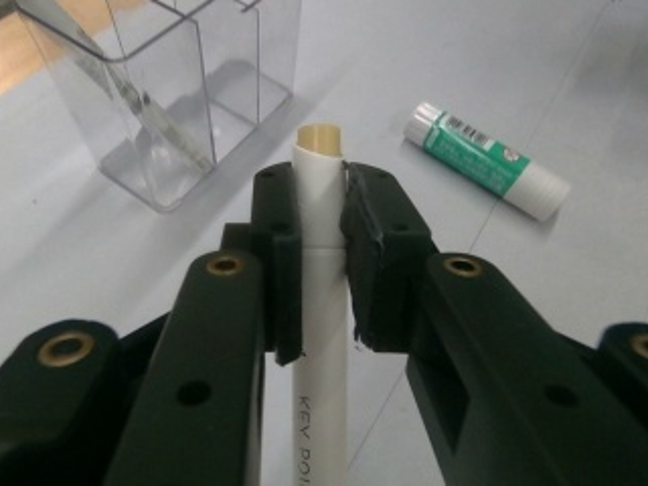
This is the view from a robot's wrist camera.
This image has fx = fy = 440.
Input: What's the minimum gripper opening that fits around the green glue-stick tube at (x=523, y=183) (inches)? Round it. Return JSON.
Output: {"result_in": 1}
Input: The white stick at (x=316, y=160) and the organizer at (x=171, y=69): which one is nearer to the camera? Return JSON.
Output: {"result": "white stick"}
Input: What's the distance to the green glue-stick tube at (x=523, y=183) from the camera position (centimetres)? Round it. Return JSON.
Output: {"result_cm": 24}
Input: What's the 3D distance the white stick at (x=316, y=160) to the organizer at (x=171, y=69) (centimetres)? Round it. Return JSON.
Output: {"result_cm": 11}
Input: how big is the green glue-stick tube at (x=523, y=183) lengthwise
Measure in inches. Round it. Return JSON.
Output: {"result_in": 4}
